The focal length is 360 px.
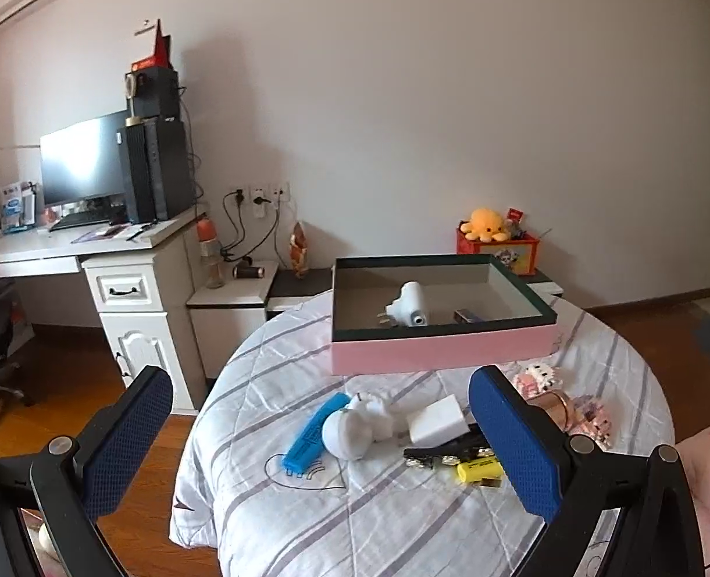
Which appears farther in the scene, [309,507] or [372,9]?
[372,9]

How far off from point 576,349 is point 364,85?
1.28 metres

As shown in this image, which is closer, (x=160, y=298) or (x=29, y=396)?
(x=160, y=298)

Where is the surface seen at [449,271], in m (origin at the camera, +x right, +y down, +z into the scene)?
(0.164, -0.027, 0.604)

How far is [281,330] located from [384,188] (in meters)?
1.10

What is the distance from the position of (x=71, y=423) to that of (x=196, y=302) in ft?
2.69

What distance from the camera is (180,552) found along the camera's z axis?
2.403 feet

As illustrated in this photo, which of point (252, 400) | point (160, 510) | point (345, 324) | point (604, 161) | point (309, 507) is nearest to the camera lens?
point (309, 507)

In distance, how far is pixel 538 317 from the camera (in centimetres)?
39.4

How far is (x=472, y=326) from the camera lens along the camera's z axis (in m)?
0.39

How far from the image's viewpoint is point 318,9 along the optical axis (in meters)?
1.15

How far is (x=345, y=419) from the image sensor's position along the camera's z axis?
0.28m

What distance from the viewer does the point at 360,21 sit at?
1.18 m

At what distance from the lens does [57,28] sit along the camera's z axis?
0.97m

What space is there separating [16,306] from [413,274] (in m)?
2.31

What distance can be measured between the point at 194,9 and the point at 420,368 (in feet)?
5.39

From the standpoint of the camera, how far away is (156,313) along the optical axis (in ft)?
3.39

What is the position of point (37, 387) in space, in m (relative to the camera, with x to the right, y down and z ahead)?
(-1.574, 0.545, 1.225)

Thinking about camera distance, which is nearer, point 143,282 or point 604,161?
point 143,282

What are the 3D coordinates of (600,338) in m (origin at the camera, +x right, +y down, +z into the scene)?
(0.357, 0.077, 0.427)

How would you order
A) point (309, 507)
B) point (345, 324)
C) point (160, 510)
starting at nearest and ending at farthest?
1. point (309, 507)
2. point (345, 324)
3. point (160, 510)

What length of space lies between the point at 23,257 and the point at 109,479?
1.45m

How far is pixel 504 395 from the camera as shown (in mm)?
92
